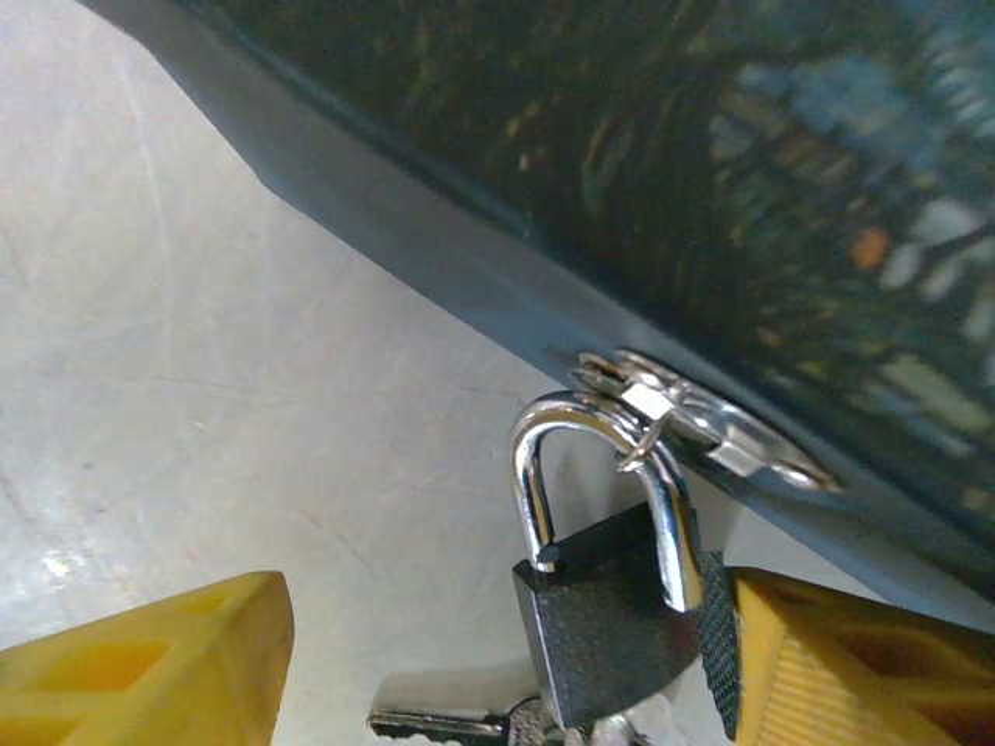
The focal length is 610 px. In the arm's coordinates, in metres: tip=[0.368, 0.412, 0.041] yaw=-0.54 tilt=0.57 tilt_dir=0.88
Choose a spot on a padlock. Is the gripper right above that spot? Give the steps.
Padlock: at (610, 594)
Where the gripper would land: (488, 575)
Gap right in the picture: about 0.016 m
Gap up in the picture: about 0.002 m
Picture right, in the arm's axes = (cos(yaw), sin(yaw)) = (cos(-0.54), sin(-0.54)) = (0.858, -0.514)
Picture up, in the arm's axes = (-sin(yaw), cos(yaw)) = (0.514, 0.858)
Move = gap right * picture right + gap up * picture up = 0.016 * (0.858, -0.514) + 0.002 * (0.514, 0.858) = (0.015, -0.007) m
Target = tip + move = (0.368, 0.412) + (0.015, -0.007) = (0.383, 0.405) m
Length of the move = sqrt(0.015^2 + (-0.007)^2) = 0.017 m
Lined up (within 0.02 m)? 0.017 < 0.02, so yes
